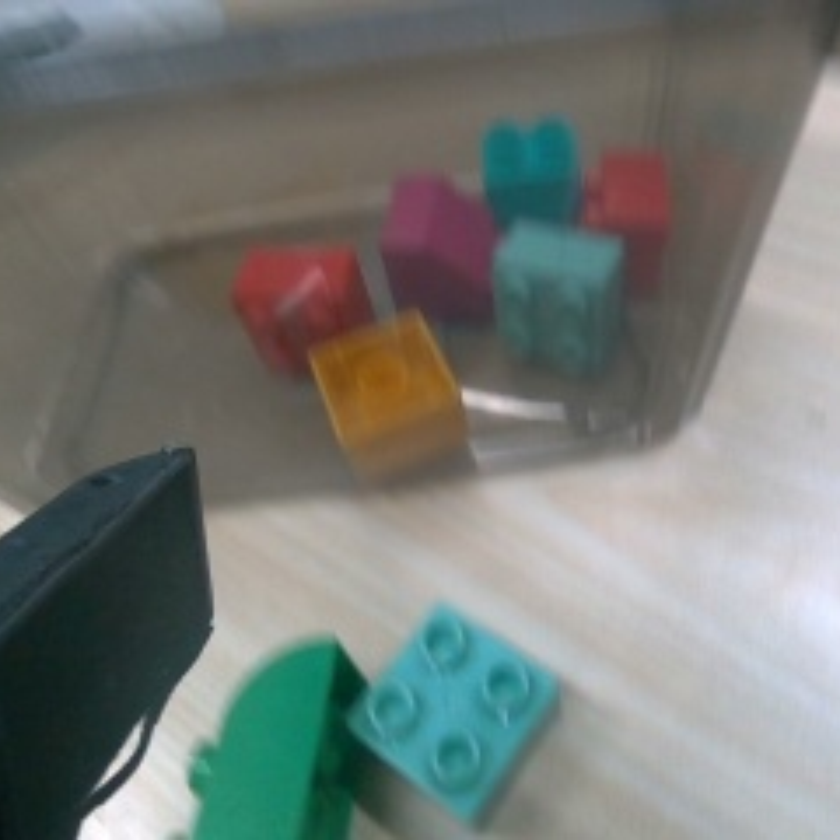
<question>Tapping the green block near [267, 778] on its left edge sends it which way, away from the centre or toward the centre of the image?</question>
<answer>toward the centre</answer>
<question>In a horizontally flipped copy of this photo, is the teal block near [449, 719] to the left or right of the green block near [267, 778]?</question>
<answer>left</answer>
